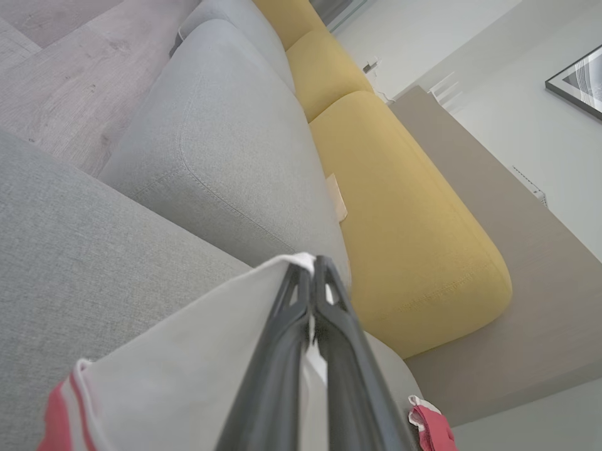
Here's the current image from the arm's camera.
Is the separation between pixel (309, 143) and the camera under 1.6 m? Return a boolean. True
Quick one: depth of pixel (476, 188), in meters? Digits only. 1.126
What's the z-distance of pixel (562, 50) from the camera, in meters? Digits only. 1.501
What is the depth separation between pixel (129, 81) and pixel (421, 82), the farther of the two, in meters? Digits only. 0.630
